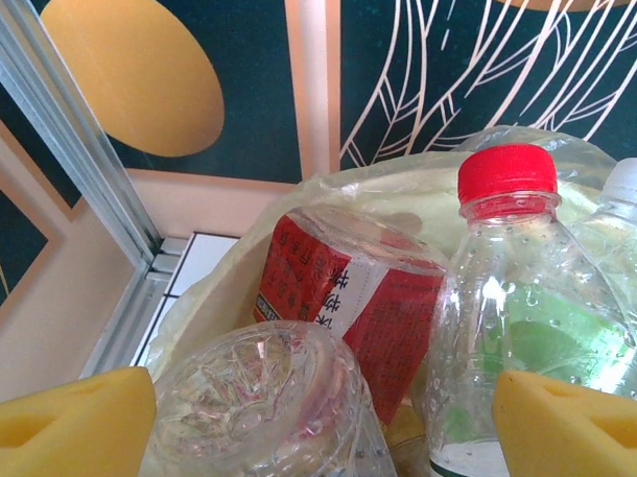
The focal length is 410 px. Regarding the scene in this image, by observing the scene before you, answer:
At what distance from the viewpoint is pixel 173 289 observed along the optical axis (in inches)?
20.30

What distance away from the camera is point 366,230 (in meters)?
0.17

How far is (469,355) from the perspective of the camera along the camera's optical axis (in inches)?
5.17

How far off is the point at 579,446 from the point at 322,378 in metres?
0.08

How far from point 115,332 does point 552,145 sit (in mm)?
489

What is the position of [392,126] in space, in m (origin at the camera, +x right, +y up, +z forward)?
(0.067, 0.102, 0.376)

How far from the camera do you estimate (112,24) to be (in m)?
0.34

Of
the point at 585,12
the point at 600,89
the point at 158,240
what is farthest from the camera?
the point at 158,240

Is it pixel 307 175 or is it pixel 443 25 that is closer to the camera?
pixel 443 25

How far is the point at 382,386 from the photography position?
0.507 ft

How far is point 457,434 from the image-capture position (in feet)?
0.40

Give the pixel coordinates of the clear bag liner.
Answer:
(248, 247)

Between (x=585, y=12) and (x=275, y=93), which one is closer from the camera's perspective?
(x=585, y=12)

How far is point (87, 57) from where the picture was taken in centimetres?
37.0

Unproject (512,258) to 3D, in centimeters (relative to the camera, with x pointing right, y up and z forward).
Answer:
(6.5, -0.7, 13.8)

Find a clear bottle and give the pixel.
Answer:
(261, 404)

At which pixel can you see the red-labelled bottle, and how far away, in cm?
(351, 301), 13.9 cm

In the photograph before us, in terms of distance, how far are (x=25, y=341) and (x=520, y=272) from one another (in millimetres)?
458

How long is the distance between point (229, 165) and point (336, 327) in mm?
347

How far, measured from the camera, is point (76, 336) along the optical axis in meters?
0.47
